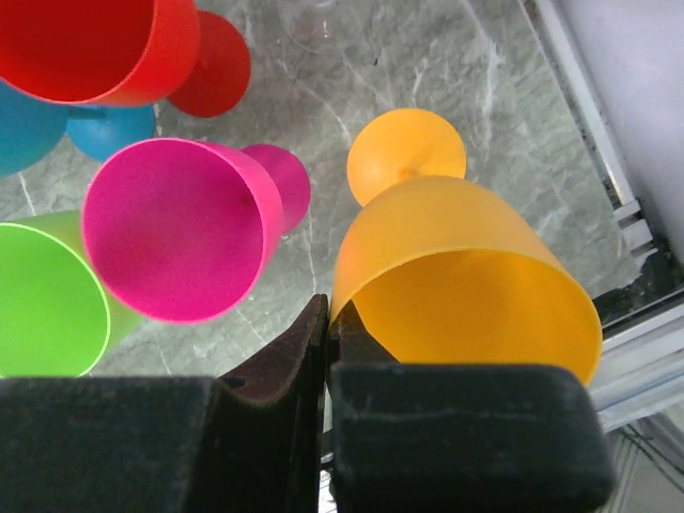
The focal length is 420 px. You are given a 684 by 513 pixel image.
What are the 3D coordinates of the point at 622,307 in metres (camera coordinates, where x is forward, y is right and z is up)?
(0.363, 0.238, -0.047)

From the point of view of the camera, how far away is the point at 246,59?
31.3cm

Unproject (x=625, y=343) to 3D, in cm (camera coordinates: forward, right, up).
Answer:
(36.3, 24.1, -7.9)

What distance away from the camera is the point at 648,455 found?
41.8 centimetres

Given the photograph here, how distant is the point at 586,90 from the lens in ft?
1.036

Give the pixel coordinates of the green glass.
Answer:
(43, 293)

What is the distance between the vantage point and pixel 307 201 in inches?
13.42

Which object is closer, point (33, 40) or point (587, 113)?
point (33, 40)

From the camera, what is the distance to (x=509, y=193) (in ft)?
1.101

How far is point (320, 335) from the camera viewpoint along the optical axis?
4.24 inches

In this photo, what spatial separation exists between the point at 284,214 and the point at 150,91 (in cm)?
15.6

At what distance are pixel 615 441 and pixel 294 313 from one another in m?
0.348

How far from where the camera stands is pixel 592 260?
348 mm

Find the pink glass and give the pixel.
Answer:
(177, 231)

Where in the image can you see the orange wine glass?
[460, 268]

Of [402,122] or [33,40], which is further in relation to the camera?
[402,122]

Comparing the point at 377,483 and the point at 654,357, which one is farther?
the point at 654,357

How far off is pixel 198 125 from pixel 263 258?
19.7 cm

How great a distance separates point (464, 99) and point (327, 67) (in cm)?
10.6

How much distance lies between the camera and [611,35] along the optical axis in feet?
0.946
